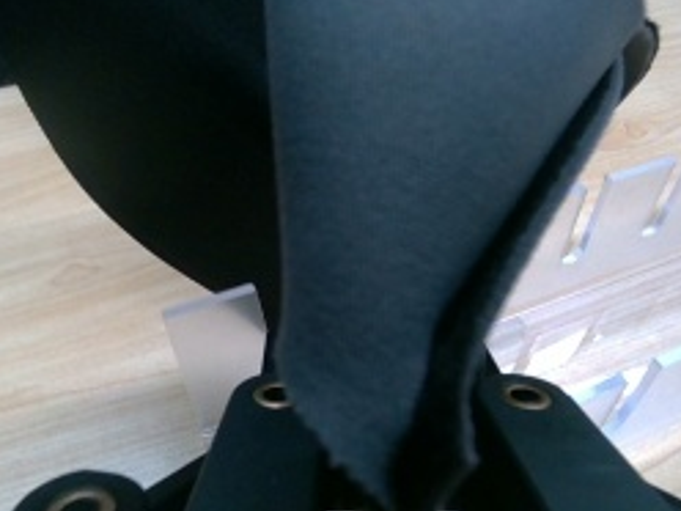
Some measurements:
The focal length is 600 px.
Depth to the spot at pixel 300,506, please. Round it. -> 6 centimetres
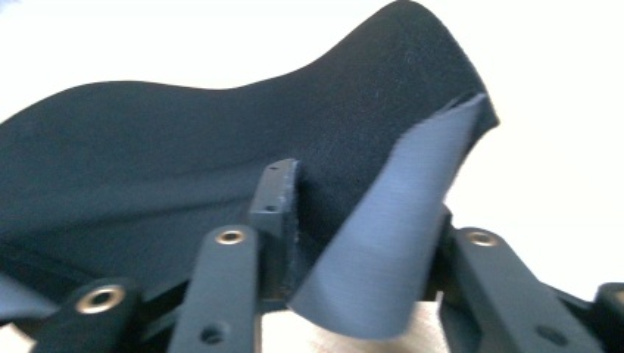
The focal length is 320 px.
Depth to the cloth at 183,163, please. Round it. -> 17 centimetres
